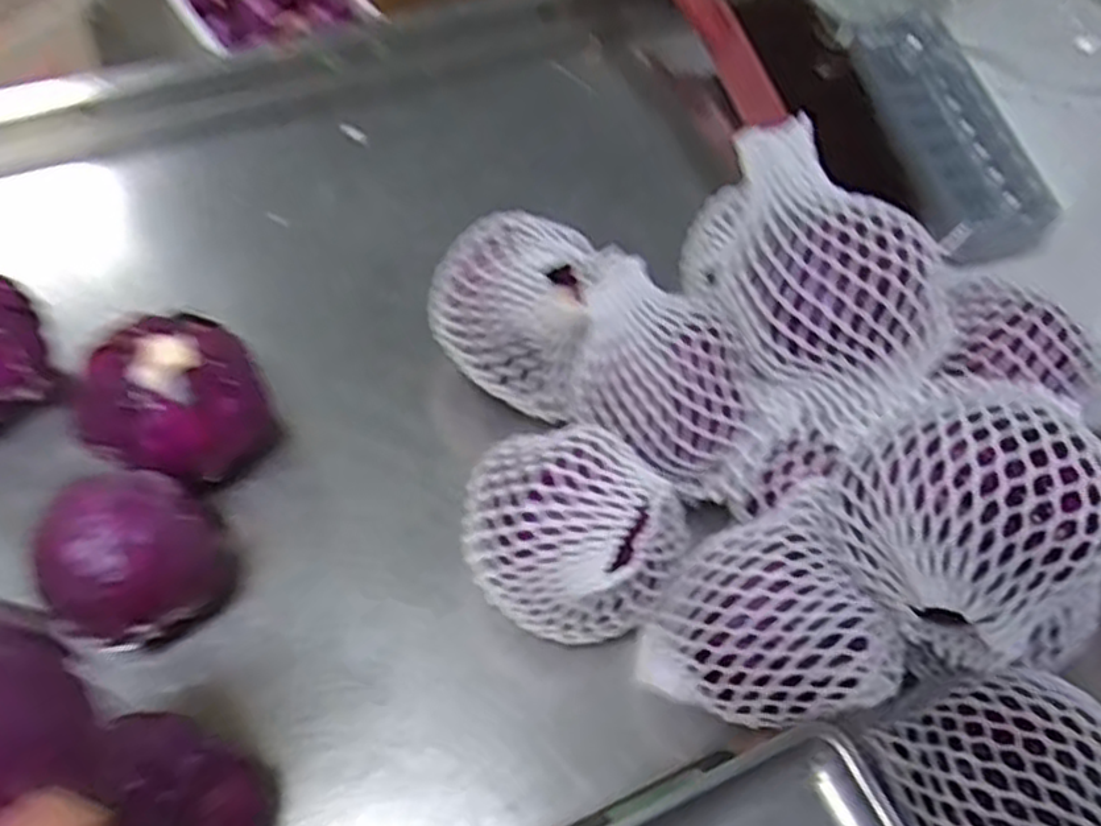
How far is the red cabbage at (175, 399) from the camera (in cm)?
56.8
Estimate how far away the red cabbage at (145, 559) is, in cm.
51.4
